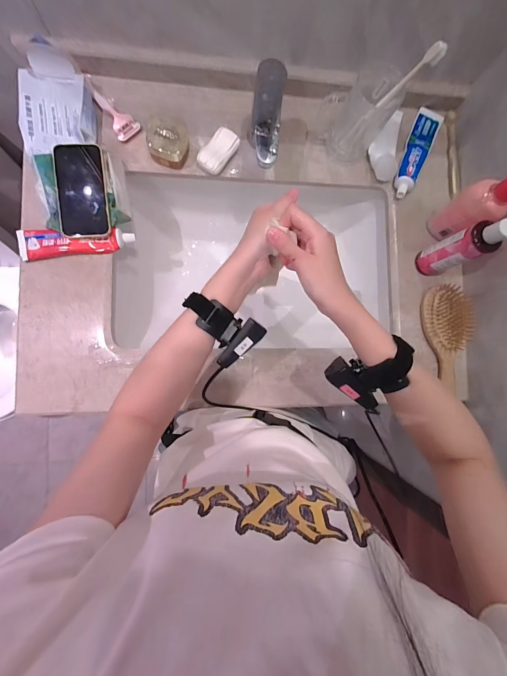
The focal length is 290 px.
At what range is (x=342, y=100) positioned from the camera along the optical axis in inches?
18.49

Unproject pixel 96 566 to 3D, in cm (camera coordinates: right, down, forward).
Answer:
(-9.2, 13.4, 17.3)

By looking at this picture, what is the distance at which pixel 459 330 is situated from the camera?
53.4cm

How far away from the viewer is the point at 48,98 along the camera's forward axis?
469mm

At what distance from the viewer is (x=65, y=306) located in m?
0.485

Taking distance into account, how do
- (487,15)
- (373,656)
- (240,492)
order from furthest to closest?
(487,15) > (240,492) > (373,656)

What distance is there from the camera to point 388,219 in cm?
58.4

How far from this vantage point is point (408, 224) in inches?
22.73

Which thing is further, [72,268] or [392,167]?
[392,167]

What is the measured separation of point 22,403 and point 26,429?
3.352 ft

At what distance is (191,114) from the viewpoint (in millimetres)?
532

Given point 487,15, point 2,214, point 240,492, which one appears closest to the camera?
point 240,492

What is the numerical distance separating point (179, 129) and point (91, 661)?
0.599 metres

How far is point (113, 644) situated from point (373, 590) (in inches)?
5.67

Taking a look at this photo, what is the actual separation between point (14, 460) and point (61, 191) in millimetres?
1302

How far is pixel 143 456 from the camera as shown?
0.285 metres

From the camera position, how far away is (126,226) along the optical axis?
22.41 inches

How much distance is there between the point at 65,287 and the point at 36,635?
0.466 meters

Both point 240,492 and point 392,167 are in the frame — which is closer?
point 240,492

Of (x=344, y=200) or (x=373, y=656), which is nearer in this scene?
(x=373, y=656)

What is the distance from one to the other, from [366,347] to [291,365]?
0.222 meters

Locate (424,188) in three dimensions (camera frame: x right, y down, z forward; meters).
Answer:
(0.335, -0.293, 0.578)

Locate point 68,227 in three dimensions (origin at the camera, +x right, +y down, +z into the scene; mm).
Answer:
(-298, -177, 473)
